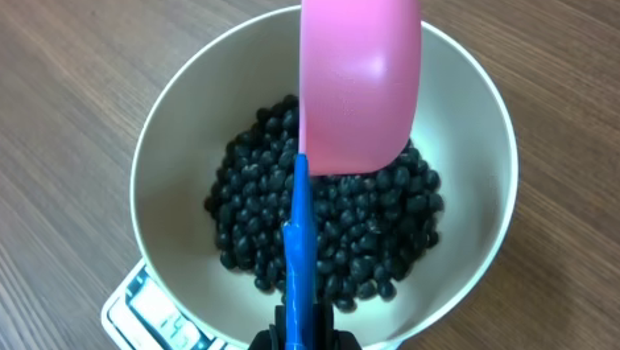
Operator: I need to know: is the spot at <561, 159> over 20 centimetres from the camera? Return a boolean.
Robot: true
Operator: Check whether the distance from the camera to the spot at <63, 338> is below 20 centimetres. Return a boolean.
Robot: false
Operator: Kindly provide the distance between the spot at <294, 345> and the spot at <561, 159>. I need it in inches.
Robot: 10.0 inches
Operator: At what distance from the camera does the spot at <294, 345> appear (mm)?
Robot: 79 millimetres
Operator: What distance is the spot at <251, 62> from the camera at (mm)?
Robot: 235 millimetres
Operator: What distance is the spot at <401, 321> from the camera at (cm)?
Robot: 17.9 centimetres
